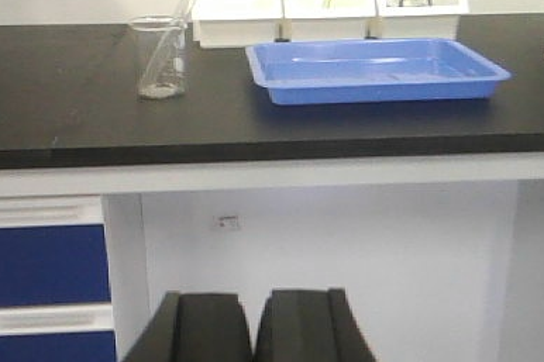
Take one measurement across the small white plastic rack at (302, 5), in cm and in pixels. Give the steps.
True size ≈ 46.1 cm
Opposite edges: (194, 8), (466, 2)
Size in the image = √((466 - 194)² + (8 - 2)²) = 272 px
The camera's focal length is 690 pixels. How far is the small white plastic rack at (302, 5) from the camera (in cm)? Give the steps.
Distance from the camera = focal length · true size / size in the image = 690 · 46.1 / 272 = 116.9 cm
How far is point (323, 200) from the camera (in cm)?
120.7
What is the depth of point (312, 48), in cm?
108.0
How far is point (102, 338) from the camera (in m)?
0.88
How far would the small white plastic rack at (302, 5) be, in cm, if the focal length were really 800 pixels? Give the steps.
Distance from the camera = focal length · true size / size in the image = 800 · 46.1 / 272 = 135.6 cm
